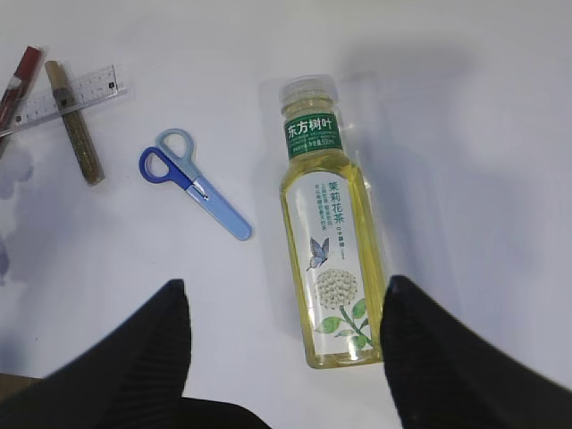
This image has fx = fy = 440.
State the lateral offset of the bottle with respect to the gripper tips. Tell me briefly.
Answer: Roughly 33 mm right.
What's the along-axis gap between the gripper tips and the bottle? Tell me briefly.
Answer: Still 145 mm.
